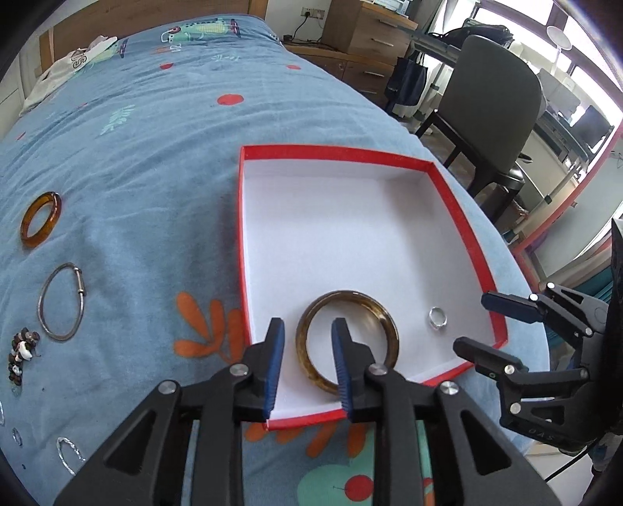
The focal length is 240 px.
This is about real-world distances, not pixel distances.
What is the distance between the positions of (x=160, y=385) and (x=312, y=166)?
20.7 cm

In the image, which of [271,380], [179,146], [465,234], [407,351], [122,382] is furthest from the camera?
[179,146]

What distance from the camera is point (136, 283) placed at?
0.141 meters

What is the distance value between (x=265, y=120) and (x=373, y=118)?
194 millimetres

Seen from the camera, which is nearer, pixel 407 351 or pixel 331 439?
pixel 331 439

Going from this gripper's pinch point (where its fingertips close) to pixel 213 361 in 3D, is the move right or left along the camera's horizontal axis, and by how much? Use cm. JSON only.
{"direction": "left", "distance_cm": 6.0}

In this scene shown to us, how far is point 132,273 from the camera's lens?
0.143 metres

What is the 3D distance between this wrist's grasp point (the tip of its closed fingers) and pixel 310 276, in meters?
0.055

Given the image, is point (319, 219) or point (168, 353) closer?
point (168, 353)

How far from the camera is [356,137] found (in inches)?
11.24

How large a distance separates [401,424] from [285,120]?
1.087 ft

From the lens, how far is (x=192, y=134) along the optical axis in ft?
0.780

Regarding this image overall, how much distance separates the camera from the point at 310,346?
6.08 inches

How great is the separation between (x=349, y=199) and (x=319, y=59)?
1428 millimetres

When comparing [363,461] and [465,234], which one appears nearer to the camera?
[363,461]

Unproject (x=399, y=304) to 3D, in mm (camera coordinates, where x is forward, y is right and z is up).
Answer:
(182, 74, -34)

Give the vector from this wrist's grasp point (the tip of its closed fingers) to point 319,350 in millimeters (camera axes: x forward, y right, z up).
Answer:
(23, 8, -25)

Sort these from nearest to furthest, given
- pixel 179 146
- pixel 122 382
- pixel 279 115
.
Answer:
pixel 122 382
pixel 179 146
pixel 279 115

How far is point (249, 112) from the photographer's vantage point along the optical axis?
28.1cm

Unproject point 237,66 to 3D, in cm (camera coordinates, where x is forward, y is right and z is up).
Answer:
(41.5, -17.1, 47.2)

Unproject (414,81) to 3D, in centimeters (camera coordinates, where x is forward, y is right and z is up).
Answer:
(109.2, 67.7, 115.2)

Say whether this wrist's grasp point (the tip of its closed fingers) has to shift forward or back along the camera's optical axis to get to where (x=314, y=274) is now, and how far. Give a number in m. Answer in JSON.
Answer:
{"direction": "forward", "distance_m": 0.050}

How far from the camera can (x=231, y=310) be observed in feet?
0.504

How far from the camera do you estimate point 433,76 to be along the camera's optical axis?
3.624 feet

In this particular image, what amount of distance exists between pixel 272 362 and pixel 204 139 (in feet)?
0.857

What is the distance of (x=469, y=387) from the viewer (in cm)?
15.0

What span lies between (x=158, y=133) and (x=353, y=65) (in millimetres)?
1514
